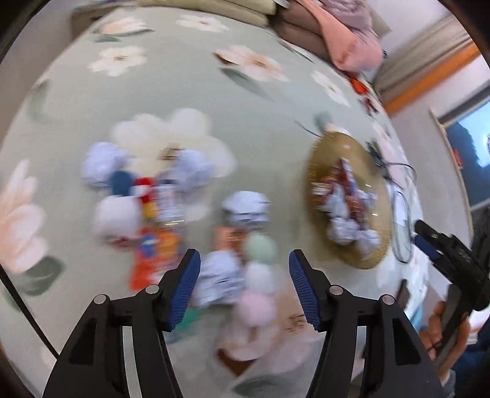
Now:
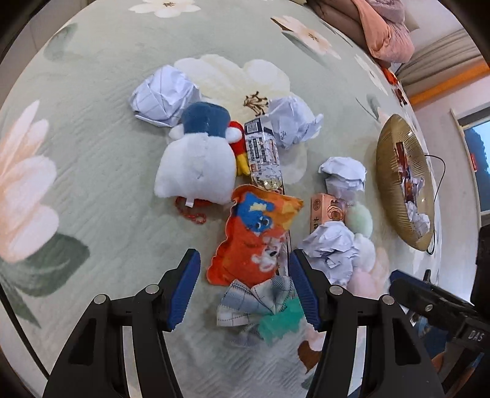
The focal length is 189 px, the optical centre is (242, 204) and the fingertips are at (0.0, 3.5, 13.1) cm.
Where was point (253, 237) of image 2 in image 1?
[149, 261]
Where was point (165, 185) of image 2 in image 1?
[97, 229]
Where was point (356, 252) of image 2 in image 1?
[242, 277]
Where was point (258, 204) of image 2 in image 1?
[152, 239]
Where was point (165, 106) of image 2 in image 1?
[98, 174]
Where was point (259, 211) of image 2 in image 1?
[153, 244]
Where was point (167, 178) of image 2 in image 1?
[97, 225]
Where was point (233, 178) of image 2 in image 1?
[137, 223]
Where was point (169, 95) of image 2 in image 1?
[100, 167]
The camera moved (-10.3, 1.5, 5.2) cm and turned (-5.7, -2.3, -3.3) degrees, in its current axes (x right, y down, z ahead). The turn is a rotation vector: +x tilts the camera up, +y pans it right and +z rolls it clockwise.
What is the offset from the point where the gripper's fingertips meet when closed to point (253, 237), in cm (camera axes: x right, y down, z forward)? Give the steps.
Match in image 1: (149, 261)
Lens distortion: too large to triangulate
Depth: about 13.3 cm
Right of the camera = (x - centre x) * depth / focal length = (253 - 242) * 13.3 / 189 = 0.8 cm
Down from the camera = (y - centre y) * depth / focal length = (237 - 204) * 13.3 / 189 = 2.3 cm
Offset = (right, down, depth) - fingertips = (0.8, 2.3, 13.3) - (0.0, 3.5, 13.1) = (0.8, -1.2, 0.2) cm
Is that point where the fingertips would close? maybe
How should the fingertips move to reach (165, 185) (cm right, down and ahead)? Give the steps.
Match in image 1: (97, 229)
Lens distortion: too large to triangulate
Depth: about 12.1 cm
Right of the camera: about -5.3 cm
Down from the camera: about -1.3 cm
Offset = (right, down, depth) - fingertips = (-5.3, -1.3, 12.1) - (0.0, 3.5, 13.1) = (-5.3, -4.8, -1.0) cm
Is that point where the fingertips would close? no
